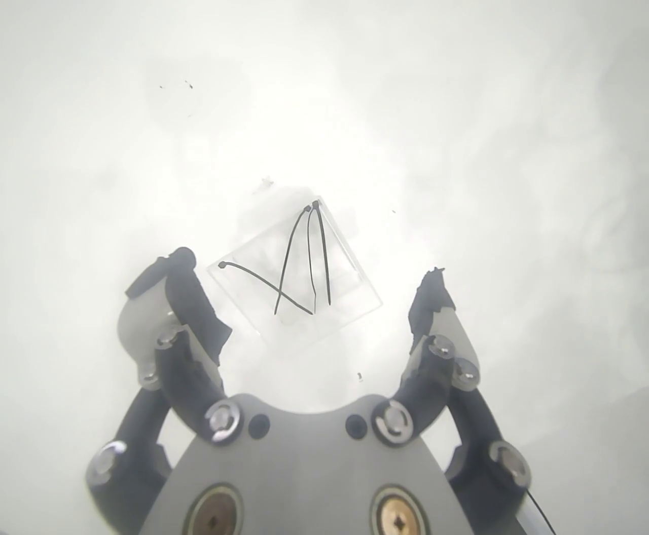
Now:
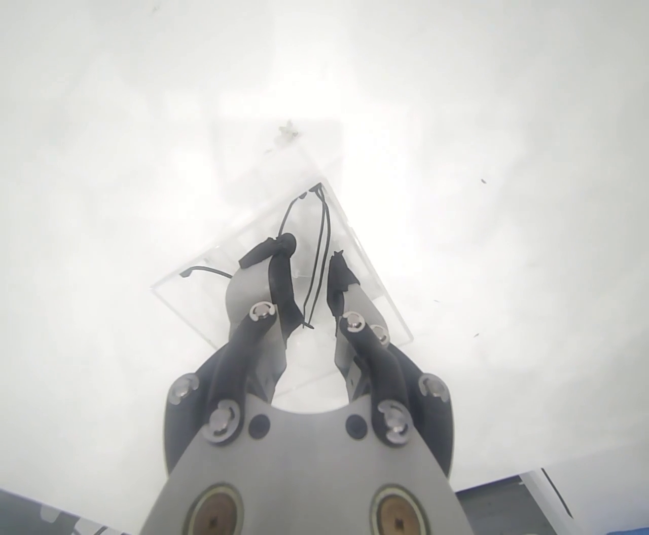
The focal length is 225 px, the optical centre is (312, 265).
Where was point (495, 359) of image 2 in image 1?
hidden
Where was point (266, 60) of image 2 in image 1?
[253, 142]
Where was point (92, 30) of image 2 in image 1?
[149, 125]
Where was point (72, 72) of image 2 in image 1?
[133, 146]
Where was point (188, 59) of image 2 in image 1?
[206, 141]
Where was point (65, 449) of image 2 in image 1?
[58, 454]
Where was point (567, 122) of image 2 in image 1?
[437, 177]
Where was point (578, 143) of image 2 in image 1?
[448, 189]
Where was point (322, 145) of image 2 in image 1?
[289, 189]
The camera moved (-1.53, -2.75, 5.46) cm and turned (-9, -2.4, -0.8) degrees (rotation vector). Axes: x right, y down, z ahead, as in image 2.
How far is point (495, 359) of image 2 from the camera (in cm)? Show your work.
Match in image 1: hidden, so can't triangulate
Depth ≈ 17.9 cm
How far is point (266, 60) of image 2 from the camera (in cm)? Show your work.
Match in image 1: (253, 142)
Lens distortion: small
With the camera's turn undone = (253, 142) rotated by (9, 2.4, 0.8) degrees = (259, 92)
Shift in y = 92 − 60 = 32 px
Pixels from centre = 92 − 265 = -173 px
Depth = (focal length × move down − pixels from centre × move ahead) / shift = (225 × (-2.75) − (-173) × 5.46) / 32 = (-618.75 − (-944.58)) / 32 = 325.83 / 32 = 10.2 cm
